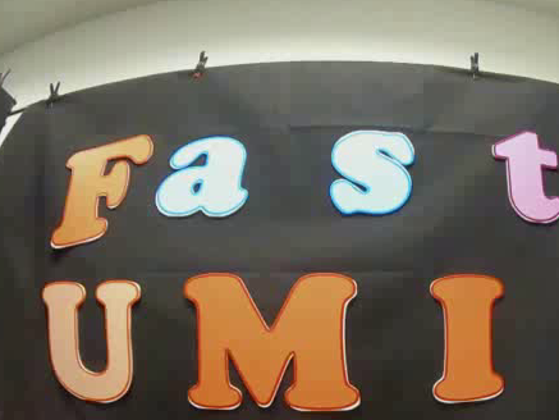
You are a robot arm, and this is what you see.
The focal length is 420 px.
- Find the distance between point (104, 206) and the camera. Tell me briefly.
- Point (104, 206) sits about 109.2 cm away.
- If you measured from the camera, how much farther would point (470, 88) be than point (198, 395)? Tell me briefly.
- Point (470, 88) is 30.2 cm farther back.
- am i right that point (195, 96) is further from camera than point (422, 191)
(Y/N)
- Y.
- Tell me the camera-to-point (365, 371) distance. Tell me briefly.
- Point (365, 371) sits about 76.9 cm away.
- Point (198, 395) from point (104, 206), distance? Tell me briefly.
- Estimated: 61.5 cm.
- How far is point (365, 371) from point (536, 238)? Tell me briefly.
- Close to 54.3 cm.
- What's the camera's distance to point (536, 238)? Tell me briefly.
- 85.3 cm, roughly.
